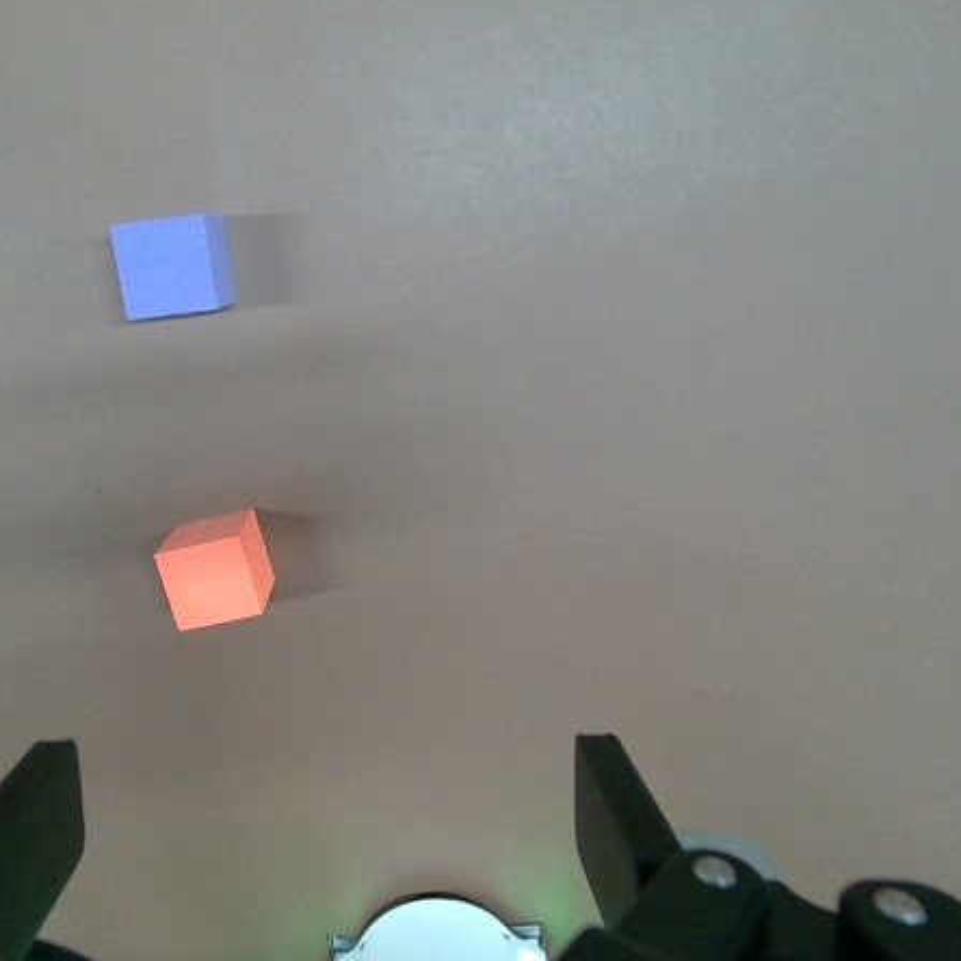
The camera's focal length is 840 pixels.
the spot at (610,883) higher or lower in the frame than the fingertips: lower
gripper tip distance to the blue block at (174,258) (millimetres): 418
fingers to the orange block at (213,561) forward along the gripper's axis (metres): 0.412
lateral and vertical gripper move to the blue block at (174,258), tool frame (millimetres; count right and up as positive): [-117, 134]
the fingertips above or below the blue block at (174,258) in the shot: below
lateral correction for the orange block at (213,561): left
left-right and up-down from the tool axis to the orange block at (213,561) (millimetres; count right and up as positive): [-104, -69]
